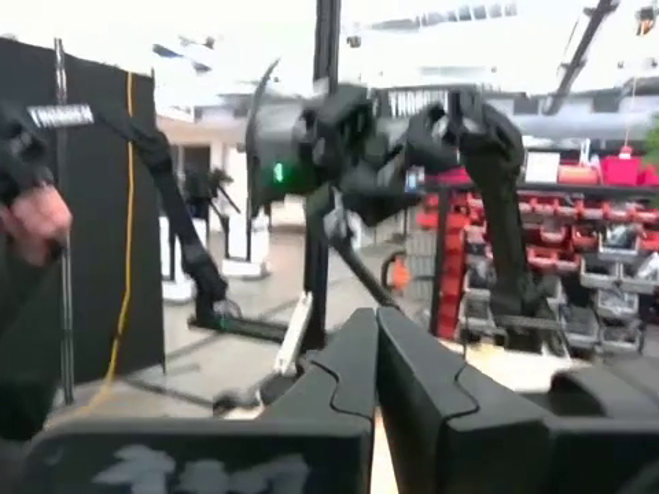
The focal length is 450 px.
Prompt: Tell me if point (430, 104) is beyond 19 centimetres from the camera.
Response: yes

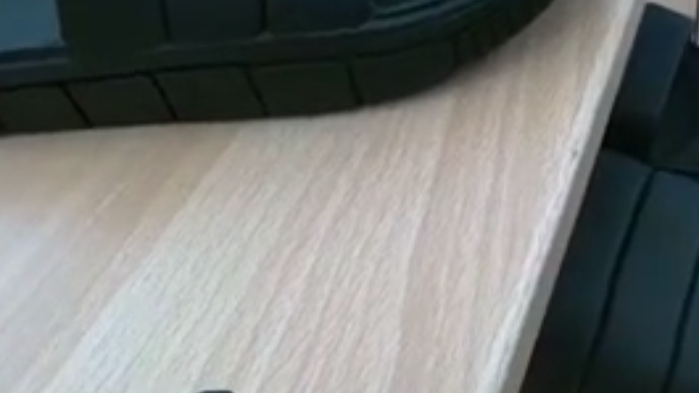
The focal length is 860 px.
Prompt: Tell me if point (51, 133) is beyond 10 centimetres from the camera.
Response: yes

